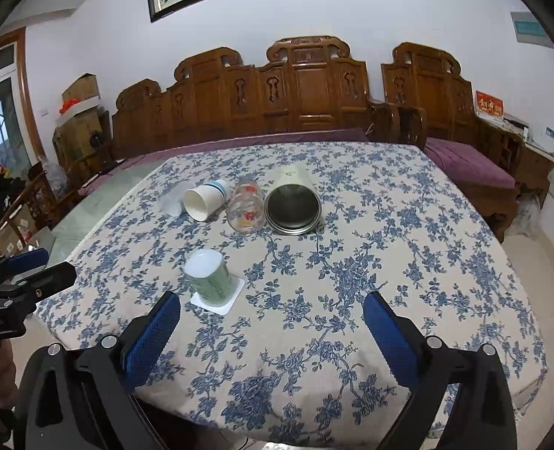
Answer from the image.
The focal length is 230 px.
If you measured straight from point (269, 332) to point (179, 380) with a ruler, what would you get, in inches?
4.8 inches

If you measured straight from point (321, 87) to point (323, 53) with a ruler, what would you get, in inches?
9.6 inches

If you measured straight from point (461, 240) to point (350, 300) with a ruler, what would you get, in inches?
9.9 inches

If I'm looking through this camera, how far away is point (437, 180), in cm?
48.0 centimeters

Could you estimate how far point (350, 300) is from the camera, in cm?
26.3 centimeters

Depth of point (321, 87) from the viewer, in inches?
47.4 inches

